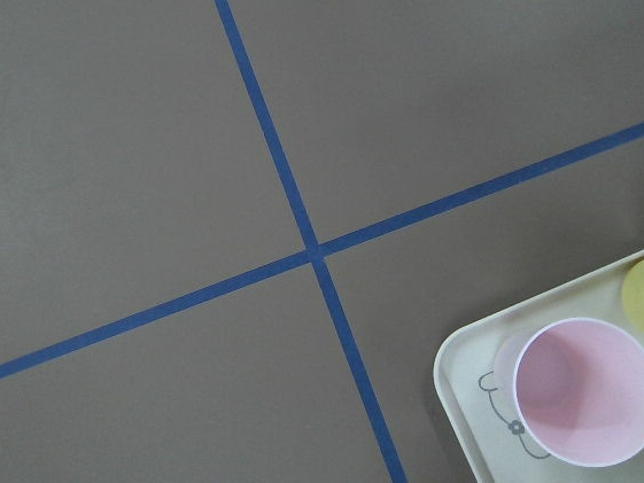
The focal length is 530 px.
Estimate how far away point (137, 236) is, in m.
0.413
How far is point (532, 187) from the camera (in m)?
0.390
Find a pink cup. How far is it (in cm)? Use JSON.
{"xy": [580, 380], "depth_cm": 35.6}
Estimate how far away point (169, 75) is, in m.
0.435
